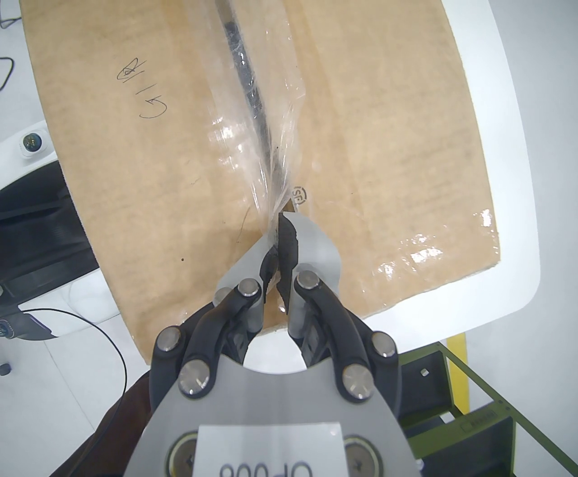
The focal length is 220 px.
If you stretched a string from the closed brown cardboard box near x=383, y=118 straight to the spot at pixel x=98, y=48, how long would it be?
[A] 17 cm [B] 8 cm [C] 35 cm
A
If you stretched a string from the spot at pixel x=501, y=365 straight to the spot at pixel x=440, y=120, how long would it be?
[A] 174 cm [B] 55 cm [C] 98 cm [D] 31 cm
A
If you stretched a string from the spot at pixel x=449, y=179 straight to the spot at pixel x=328, y=348, how long would it be?
[A] 28 cm [B] 6 cm [C] 3 cm [D] 13 cm
D
If you stretched a string from the spot at pixel x=427, y=53 straight to the spot at pixel x=425, y=110, how long would it be?
[A] 3 cm [B] 7 cm
A
